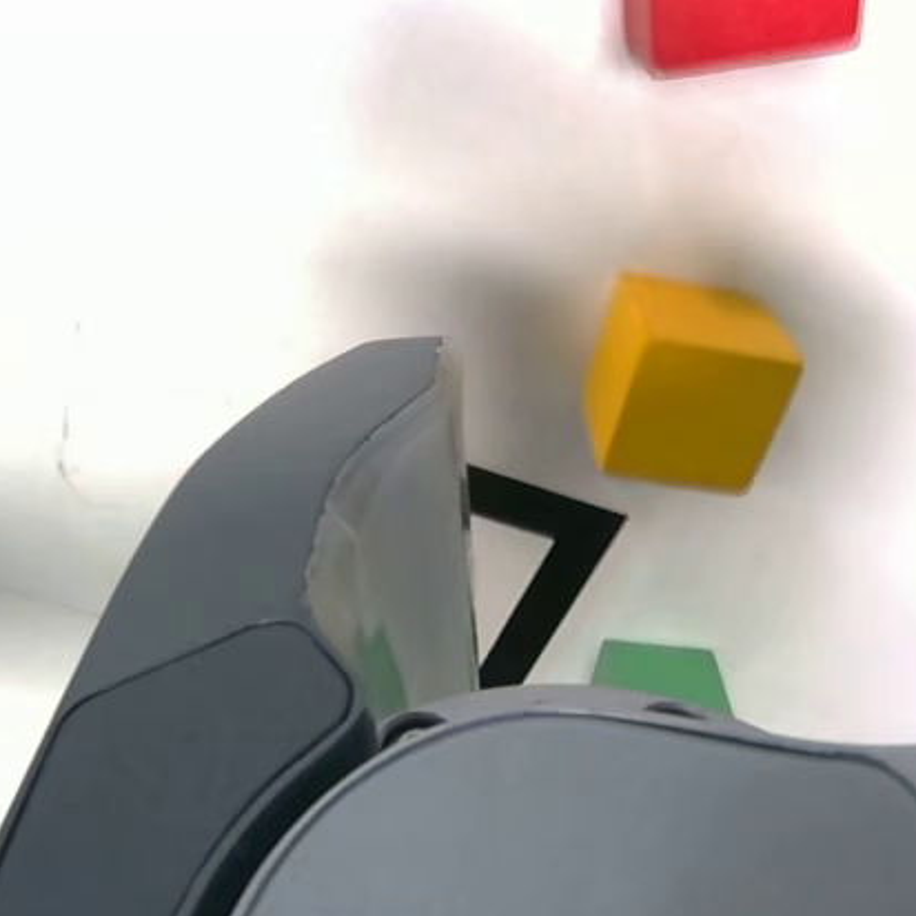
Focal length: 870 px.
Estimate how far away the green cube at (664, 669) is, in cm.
29.7
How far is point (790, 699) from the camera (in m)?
0.323
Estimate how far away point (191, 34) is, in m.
0.204
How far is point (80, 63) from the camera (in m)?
0.208
